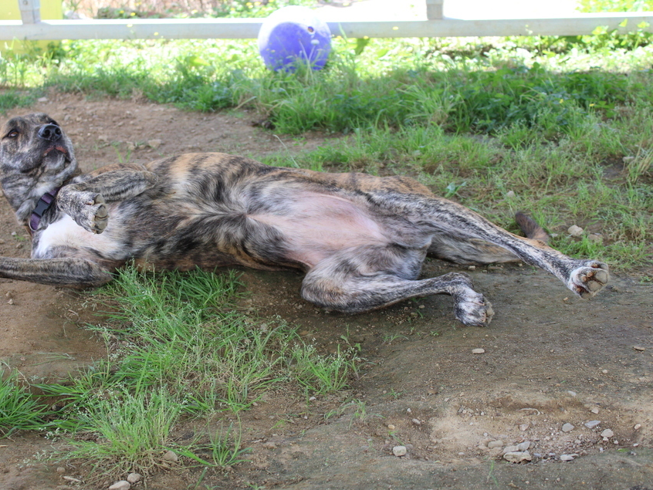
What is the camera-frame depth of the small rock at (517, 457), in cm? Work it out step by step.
Edge pixels: (503, 457), (531, 456)
Physical size parallel to the image plane ≈ 10.7 cm
Size in pixels = sqrt((531 - 503)^2 + (457 - 456)^2) = 28 px
Focal length ≈ 650 px
Distance = focal length * physical size / size in pixels = 650 * 10.7 / 28 = 248.4 cm
